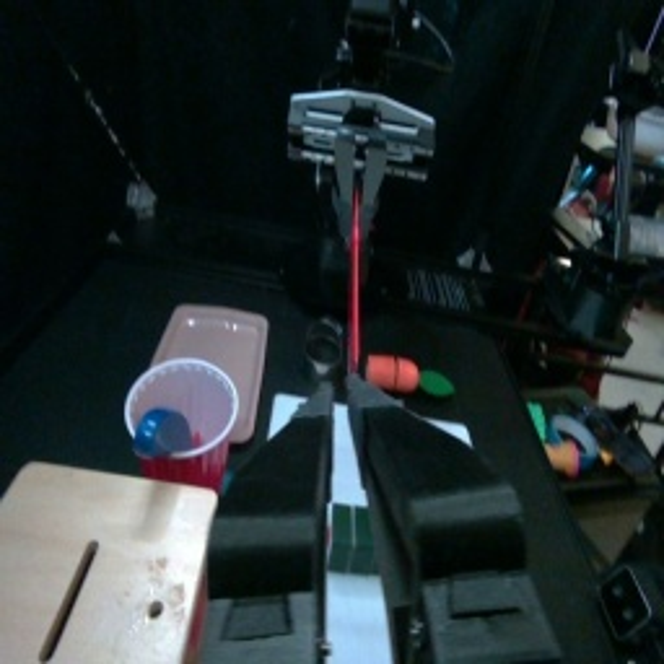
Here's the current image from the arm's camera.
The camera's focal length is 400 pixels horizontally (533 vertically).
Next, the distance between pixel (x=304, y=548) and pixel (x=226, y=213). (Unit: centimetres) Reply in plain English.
Looks like 83.1 centimetres.
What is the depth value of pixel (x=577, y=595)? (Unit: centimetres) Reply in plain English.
Around 40.7 centimetres.
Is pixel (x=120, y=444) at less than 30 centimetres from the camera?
no
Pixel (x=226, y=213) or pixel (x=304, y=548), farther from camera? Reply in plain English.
Pixel (x=226, y=213) is the more distant one.
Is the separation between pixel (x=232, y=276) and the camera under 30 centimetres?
no
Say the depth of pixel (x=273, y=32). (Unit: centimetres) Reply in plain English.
Maybe 71.4 centimetres.
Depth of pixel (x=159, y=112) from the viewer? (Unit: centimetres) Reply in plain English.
Roughly 77.2 centimetres from the viewpoint.
